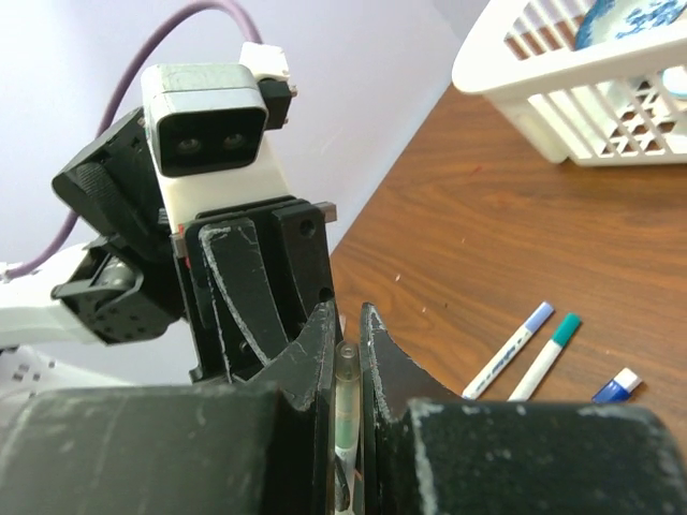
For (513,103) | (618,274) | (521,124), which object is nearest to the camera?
(618,274)

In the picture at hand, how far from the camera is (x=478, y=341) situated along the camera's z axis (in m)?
0.438

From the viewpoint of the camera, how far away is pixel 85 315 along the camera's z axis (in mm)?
283

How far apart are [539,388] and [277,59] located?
33.2cm

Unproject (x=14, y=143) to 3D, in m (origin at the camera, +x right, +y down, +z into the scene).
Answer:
(-0.455, -0.163, 0.562)

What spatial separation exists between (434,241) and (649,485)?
0.565m

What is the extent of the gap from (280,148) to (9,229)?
41.8cm

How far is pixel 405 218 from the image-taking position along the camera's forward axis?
672 millimetres

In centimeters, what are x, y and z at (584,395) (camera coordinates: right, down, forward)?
(1.9, 1.1, 3.4)

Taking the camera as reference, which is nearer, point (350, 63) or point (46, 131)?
point (46, 131)

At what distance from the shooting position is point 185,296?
19.6cm

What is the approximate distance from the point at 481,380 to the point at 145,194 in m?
0.326

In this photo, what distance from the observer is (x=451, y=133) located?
2.324ft

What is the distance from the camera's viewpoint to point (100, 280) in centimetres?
27.5

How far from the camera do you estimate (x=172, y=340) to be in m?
0.742

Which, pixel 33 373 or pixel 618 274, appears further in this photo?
pixel 33 373

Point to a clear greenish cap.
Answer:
(346,388)

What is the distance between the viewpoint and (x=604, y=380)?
329 millimetres
